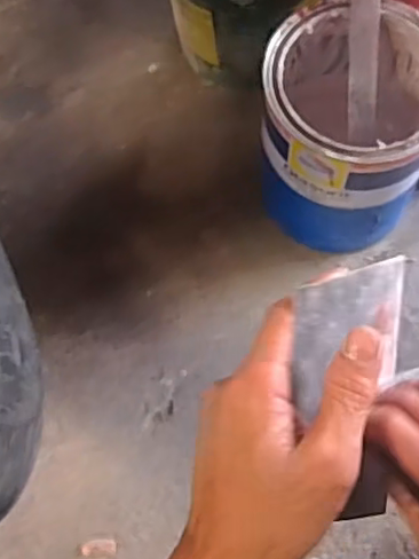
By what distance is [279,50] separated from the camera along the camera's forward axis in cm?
60.0

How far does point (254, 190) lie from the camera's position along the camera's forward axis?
2.543 feet

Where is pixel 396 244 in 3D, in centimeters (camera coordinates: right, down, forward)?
(20.8, -3.9, 75.3)

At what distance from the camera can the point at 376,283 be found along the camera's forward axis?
35.8cm

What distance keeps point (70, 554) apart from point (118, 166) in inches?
16.50

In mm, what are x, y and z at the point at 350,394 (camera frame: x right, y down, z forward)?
(61, 50, 293)

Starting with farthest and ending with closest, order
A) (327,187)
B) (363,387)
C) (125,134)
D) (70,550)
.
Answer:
(125,134)
(70,550)
(327,187)
(363,387)

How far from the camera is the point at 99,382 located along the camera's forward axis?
2.358ft

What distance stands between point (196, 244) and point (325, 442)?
0.497 meters

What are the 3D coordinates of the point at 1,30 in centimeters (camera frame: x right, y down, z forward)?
(-25.6, -30.8, 88.5)

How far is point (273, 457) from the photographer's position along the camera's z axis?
0.937 feet

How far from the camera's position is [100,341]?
734mm

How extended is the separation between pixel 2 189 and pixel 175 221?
196 millimetres

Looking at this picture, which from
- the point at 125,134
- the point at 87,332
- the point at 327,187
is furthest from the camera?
the point at 125,134

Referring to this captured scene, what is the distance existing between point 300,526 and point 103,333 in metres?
0.479

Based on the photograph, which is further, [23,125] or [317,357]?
[23,125]

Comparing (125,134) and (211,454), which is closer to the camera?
(211,454)

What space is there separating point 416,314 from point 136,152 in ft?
1.205

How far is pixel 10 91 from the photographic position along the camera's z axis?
858mm

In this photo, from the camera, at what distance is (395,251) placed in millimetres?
751

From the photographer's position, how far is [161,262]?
29.99 inches

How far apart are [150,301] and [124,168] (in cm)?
16.6

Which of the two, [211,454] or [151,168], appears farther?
[151,168]
